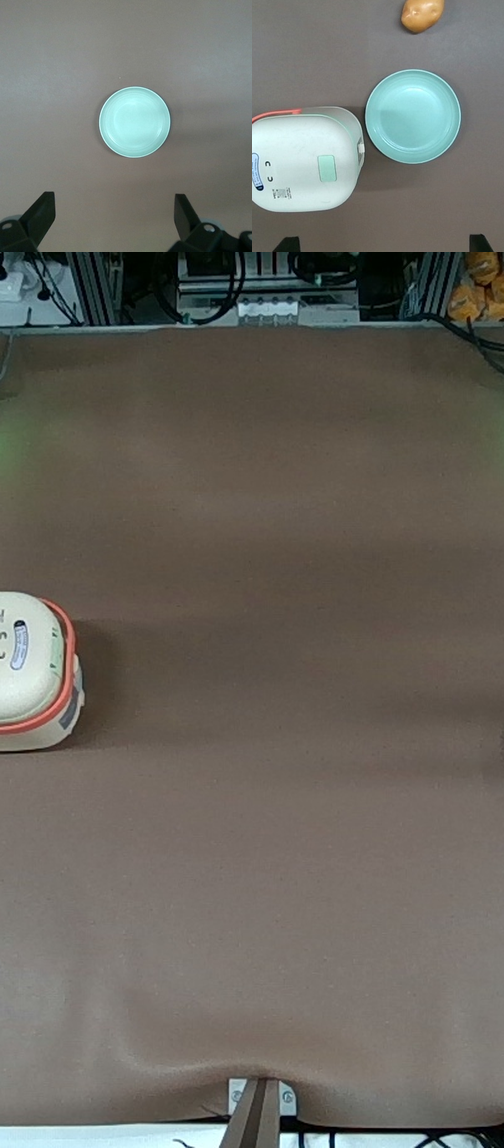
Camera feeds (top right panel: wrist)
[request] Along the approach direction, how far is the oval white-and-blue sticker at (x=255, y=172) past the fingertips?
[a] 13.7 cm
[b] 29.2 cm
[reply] [b]
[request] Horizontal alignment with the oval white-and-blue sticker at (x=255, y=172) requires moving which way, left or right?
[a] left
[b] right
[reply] [a]
